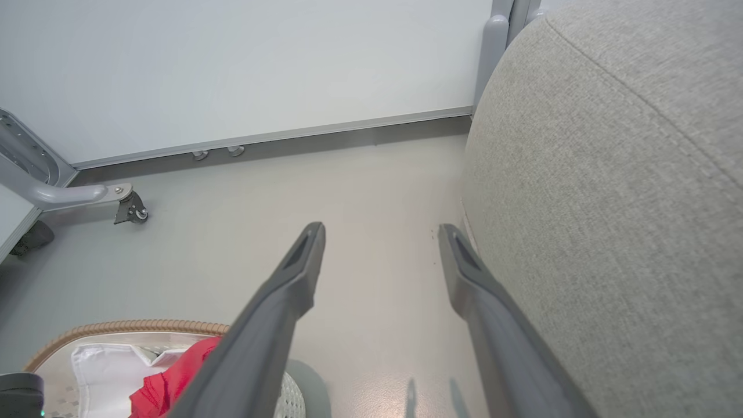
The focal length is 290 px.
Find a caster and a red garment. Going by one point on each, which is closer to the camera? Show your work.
Caster: at (132, 212), depth ≈ 57.0 cm
Red garment: at (153, 399), depth ≈ 26.9 cm
Depths: 26.9 < 57.0
Closer: red garment
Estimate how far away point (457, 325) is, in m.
0.386
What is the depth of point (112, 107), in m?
0.542
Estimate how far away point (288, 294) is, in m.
0.080
